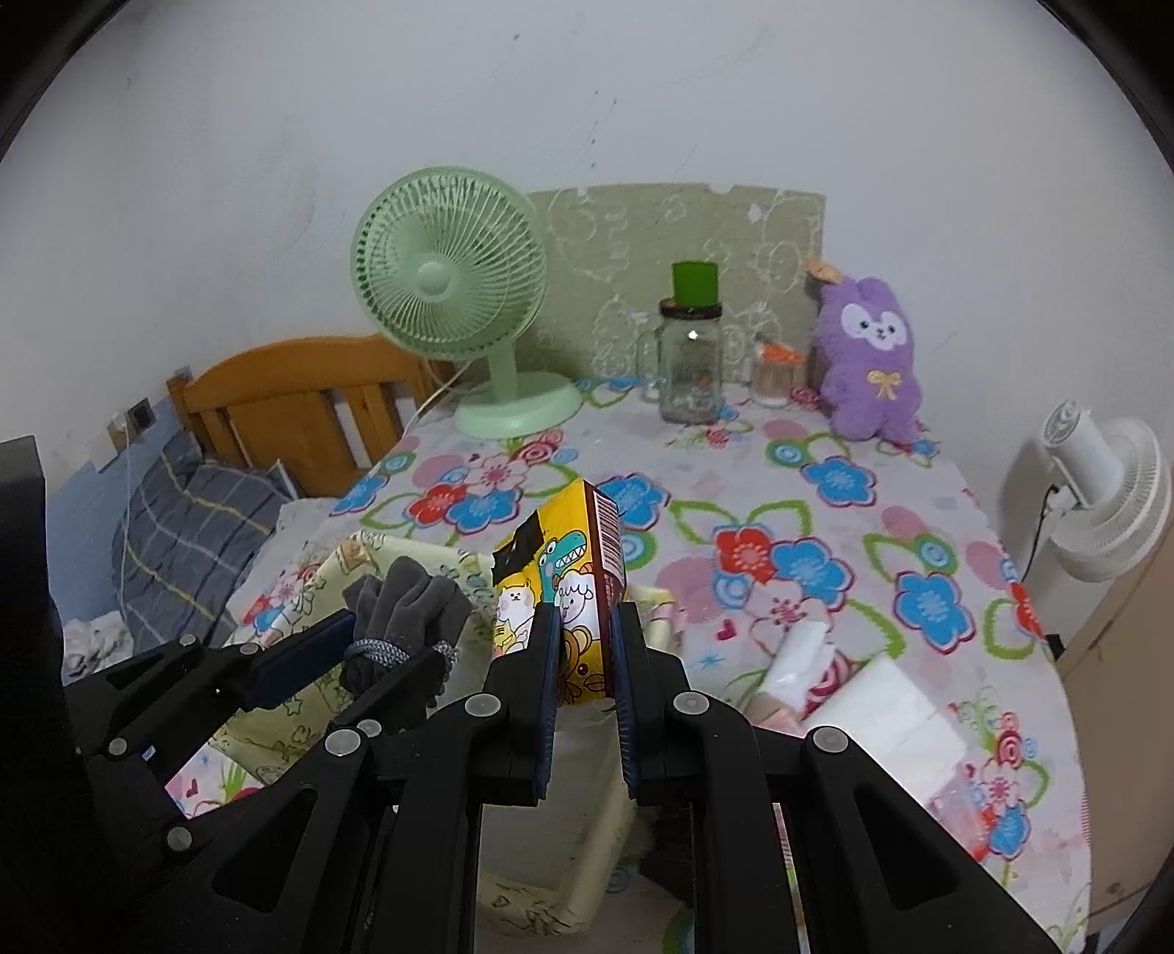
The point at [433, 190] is 11.8 inches above the table.
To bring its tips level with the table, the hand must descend 5.9 inches.
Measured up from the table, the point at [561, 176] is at 12.1 inches.
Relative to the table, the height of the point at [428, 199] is 11.5 inches.
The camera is 10.1 inches above the table.
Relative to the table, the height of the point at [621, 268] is 6.5 inches.
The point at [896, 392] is 2.5 inches above the table.
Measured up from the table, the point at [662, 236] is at 8.3 inches.
